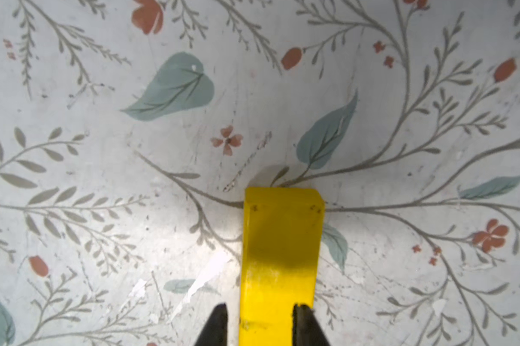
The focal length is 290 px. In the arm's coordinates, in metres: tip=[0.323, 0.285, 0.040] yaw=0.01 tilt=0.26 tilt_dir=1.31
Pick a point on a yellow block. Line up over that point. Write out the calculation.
Yellow block: at (282, 212)
Going straight down, the gripper lands at: (264, 288)
Gap right in the image ≈ 0.006 m
Gap up in the image ≈ 0.029 m
Image right, in the arm's axes = (cos(yaw), sin(yaw)) = (cos(0.01), sin(0.01)) = (1.000, 0.010)
Image up, in the arm's axes = (-sin(yaw), cos(yaw)) = (-0.010, 1.000)
Move = gap right × image right + gap up × image up = 0.006 × (1.000, 0.010) + 0.029 × (-0.010, 1.000) = (0.006, 0.029) m
New position = tip + move = (0.323, 0.285) + (0.006, 0.029) = (0.329, 0.314) m
Distance to move = √(0.006² + 0.029²) = 0.030 m
Lined up already (within 0.02 m)? 0.030 ≥ 0.02, so no
